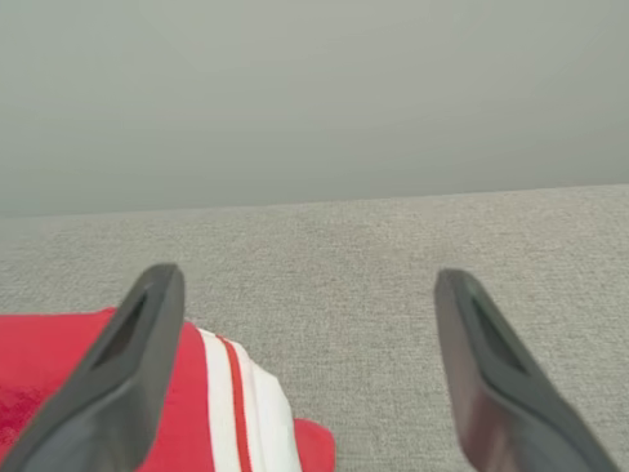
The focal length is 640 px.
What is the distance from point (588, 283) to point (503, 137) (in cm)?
28.3

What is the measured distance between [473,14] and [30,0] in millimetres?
387

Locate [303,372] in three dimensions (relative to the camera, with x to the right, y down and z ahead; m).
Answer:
(-0.005, 0.058, 0.271)

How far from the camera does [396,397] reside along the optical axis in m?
0.26

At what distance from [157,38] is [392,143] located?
0.23 m

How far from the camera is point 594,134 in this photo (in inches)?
22.17

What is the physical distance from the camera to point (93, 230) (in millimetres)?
401

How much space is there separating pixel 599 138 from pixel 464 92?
5.01 inches

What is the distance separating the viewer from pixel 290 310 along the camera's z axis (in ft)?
1.01

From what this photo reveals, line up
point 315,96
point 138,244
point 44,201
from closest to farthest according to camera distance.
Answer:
1. point 138,244
2. point 315,96
3. point 44,201

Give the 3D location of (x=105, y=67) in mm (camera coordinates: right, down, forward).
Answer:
(-195, -156, 578)

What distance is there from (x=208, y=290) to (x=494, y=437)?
256 millimetres

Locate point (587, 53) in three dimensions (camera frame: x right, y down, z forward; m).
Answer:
(0.224, -0.150, 0.527)

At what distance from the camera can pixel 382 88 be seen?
560mm

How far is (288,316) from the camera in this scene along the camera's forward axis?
0.30 m

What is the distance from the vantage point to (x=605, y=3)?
1.657 ft

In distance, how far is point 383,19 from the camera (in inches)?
20.82

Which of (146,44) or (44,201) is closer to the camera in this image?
(146,44)

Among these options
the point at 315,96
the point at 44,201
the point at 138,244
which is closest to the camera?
the point at 138,244

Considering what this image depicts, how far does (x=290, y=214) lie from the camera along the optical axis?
1.327 feet

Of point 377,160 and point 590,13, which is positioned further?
point 377,160

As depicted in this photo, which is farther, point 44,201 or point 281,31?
point 44,201

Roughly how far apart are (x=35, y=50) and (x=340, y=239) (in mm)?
388
